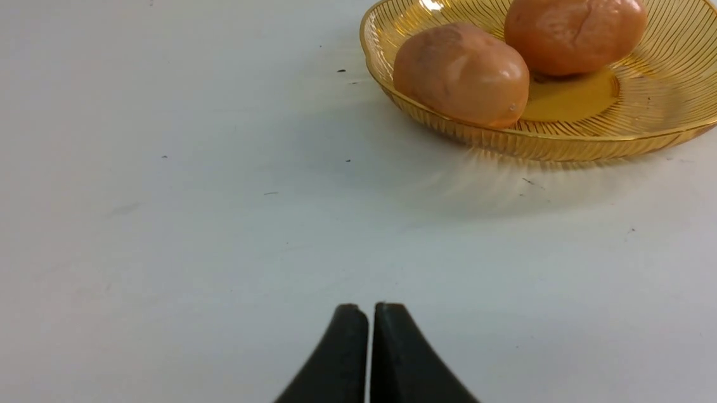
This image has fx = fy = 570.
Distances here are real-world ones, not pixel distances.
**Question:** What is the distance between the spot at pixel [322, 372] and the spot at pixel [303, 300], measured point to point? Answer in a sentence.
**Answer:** That's roughly 0.19 m.

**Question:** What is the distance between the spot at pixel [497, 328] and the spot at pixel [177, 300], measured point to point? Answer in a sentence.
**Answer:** That's roughly 0.15 m.

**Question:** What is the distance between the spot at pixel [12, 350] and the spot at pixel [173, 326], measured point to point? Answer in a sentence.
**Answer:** That's roughly 0.07 m.

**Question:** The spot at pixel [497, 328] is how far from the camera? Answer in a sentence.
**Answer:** The spot at pixel [497, 328] sits about 0.26 m away.

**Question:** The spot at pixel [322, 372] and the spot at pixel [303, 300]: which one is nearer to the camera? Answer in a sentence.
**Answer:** The spot at pixel [322, 372] is closer.

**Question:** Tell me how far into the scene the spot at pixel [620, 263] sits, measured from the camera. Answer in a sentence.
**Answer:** The spot at pixel [620, 263] sits about 0.28 m away.

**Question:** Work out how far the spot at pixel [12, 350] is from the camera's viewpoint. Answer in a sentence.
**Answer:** Its depth is about 0.26 m.

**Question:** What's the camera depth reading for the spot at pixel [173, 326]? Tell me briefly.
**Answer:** About 0.27 m.

